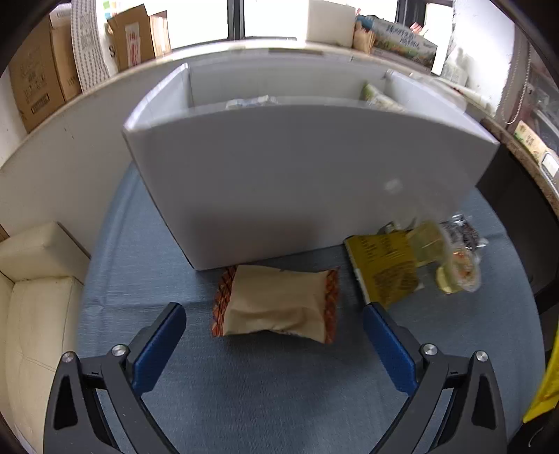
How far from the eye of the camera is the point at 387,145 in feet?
0.313

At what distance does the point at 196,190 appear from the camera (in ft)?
0.321

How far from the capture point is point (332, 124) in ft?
0.270

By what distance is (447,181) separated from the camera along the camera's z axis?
13.2 cm

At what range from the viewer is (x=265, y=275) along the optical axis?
0.486 feet

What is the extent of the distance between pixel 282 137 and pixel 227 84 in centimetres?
20.5

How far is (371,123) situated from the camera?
0.083 meters

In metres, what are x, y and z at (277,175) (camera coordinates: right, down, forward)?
(0.001, -0.032, 0.102)

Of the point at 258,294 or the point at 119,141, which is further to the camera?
the point at 119,141

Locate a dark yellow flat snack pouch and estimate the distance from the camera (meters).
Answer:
(384, 269), 0.137 meters

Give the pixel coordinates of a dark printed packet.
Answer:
[461,230]

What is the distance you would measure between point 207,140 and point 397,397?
194mm

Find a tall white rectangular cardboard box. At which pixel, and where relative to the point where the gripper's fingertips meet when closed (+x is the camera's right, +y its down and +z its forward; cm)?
[307, 182], offset (1.7, -6.6, -2.1)

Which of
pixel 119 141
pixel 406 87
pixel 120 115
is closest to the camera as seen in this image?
pixel 406 87

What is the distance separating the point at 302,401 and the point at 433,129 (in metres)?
0.186

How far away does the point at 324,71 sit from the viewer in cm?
21.1

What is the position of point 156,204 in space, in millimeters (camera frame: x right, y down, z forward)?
(-62, -20, 98)

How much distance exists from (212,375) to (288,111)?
0.154 metres

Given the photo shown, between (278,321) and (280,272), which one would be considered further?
(280,272)

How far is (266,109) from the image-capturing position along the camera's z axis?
72mm

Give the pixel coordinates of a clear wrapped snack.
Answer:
(458, 269)
